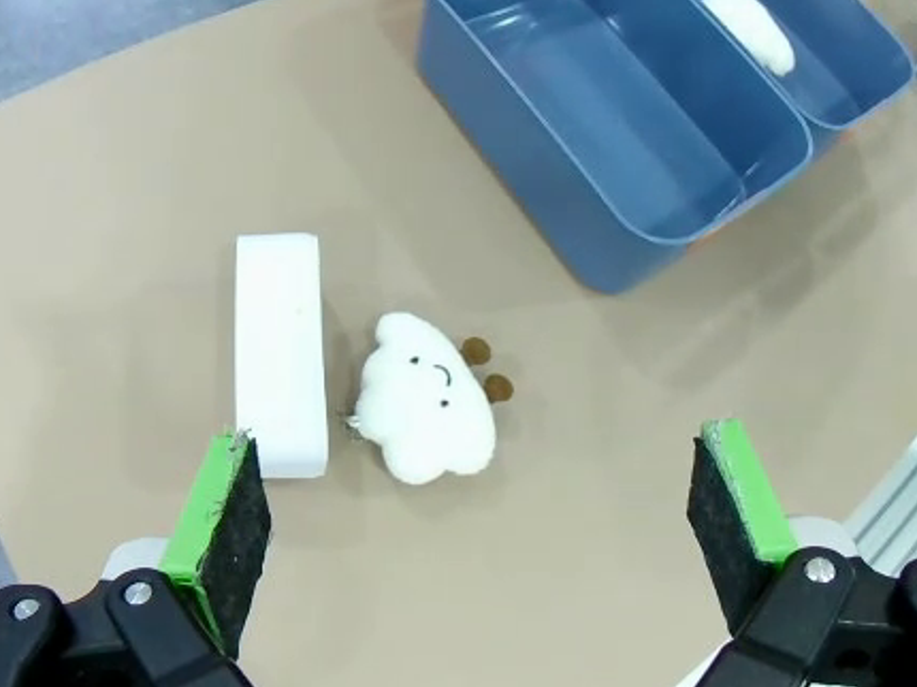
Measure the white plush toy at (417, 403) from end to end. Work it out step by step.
Real size ≈ 9.4 cm
Opposite edges: (374, 352), (477, 472)
Apparent size = √((477 - 374)² + (472 - 352)²) = 158 px
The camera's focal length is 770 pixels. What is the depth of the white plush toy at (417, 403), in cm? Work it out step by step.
Depth = focal length · real size / apparent size = 770 · 9.4 / 158 = 45.8 cm
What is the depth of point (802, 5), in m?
0.71
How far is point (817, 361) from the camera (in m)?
0.57
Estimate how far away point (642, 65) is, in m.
0.66
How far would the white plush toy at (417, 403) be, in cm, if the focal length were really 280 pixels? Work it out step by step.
Depth = focal length · real size / apparent size = 280 · 9.4 / 158 = 16.7 cm
